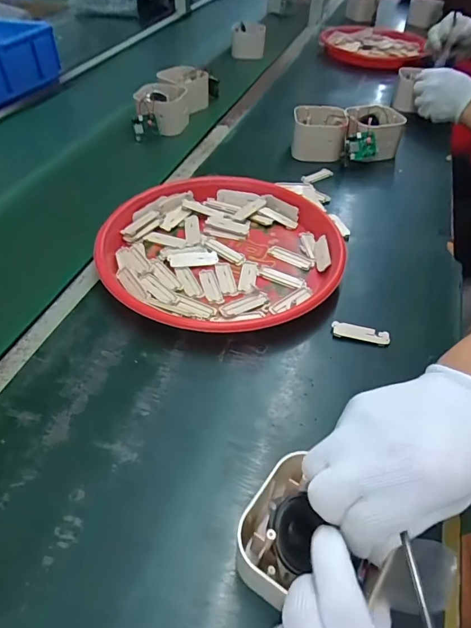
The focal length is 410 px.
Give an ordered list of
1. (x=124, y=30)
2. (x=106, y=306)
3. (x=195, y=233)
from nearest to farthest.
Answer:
(x=106, y=306)
(x=195, y=233)
(x=124, y=30)

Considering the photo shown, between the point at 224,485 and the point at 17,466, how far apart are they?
17.2 centimetres

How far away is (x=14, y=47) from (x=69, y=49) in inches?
30.02

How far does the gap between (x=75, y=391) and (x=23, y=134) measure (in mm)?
622

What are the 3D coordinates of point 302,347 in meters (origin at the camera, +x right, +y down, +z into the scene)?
(0.070, 0.037, 0.434)

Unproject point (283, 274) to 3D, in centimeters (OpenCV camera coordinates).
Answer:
(5.7, -4.5, 50.4)

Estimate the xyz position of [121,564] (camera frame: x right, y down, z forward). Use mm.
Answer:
(-83, 182, 285)

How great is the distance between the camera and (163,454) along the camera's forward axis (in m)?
0.345

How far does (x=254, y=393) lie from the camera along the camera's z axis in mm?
392

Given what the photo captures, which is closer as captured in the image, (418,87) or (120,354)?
(120,354)

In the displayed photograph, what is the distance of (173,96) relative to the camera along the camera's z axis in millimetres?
819

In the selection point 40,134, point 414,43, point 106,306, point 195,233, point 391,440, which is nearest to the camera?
point 391,440

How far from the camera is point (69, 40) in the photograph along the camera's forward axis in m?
1.469

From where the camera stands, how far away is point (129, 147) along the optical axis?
2.540 feet

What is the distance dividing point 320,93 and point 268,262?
651mm

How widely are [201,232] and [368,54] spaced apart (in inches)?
35.41

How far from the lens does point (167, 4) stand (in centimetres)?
141.5

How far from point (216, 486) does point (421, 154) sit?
0.685m

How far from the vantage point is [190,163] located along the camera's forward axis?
2.340 feet

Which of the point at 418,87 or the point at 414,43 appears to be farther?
the point at 414,43

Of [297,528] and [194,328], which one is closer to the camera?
[297,528]

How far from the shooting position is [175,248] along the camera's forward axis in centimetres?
52.7

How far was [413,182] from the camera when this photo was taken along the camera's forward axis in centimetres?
70.1
